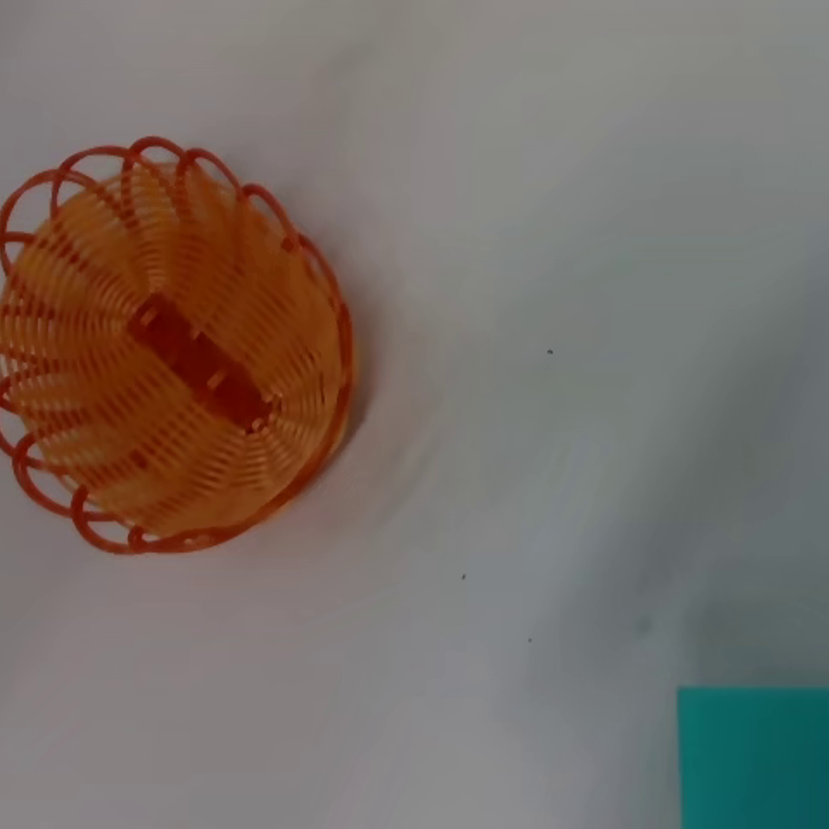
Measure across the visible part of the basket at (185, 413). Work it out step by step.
Physical size ≈ 15.4 cm
Opposite edges: (62, 163), (252, 526)
Size in pixels = √((252 − 62)² + (526 − 163)²) = 410 px
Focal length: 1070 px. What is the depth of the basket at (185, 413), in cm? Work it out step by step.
Depth = focal length × physical size / size in pixels = 1070 × 15.4 / 410 = 40.2 cm
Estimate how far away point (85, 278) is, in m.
0.388
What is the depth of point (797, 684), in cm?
32.8
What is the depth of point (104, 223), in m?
0.391
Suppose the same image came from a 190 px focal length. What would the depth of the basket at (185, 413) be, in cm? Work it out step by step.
Depth = focal length × physical size / size in pixels = 190 × 15.4 / 410 = 7.1 cm
